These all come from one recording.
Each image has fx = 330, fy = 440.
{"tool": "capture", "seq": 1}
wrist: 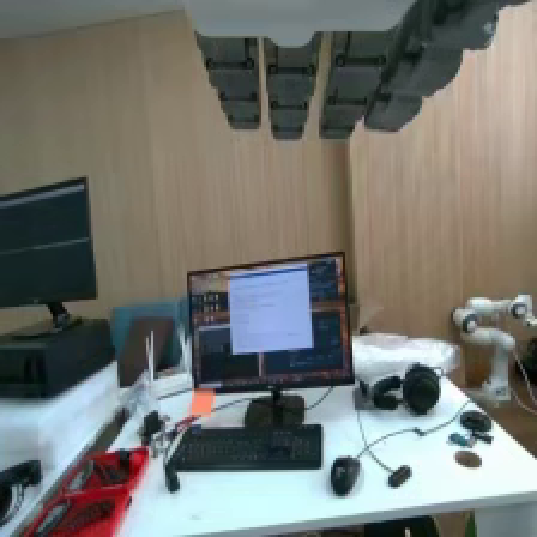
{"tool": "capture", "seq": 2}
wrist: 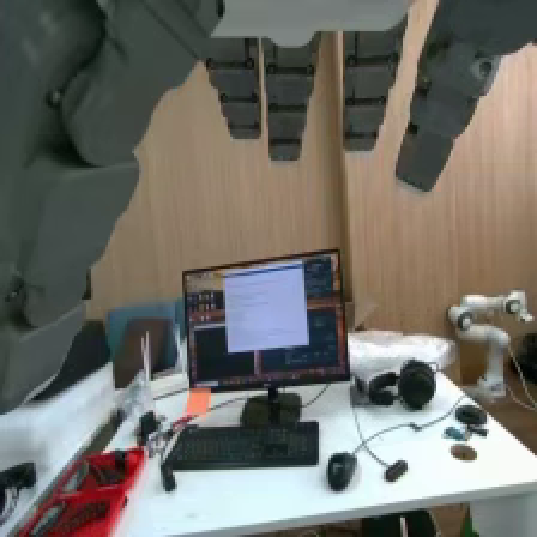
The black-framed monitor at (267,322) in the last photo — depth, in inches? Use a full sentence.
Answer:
The distance between the lens and the black-framed monitor at (267,322) in the last photo is 42.8 inches.
